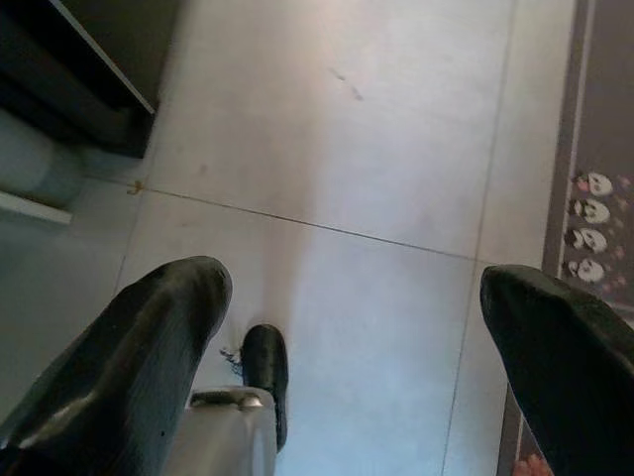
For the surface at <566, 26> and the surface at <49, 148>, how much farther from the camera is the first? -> 13.3cm
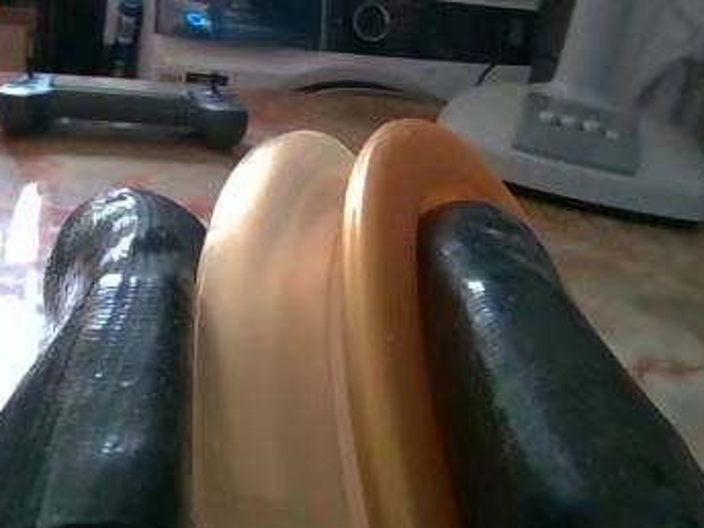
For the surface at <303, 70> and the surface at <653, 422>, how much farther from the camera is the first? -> 91.8cm
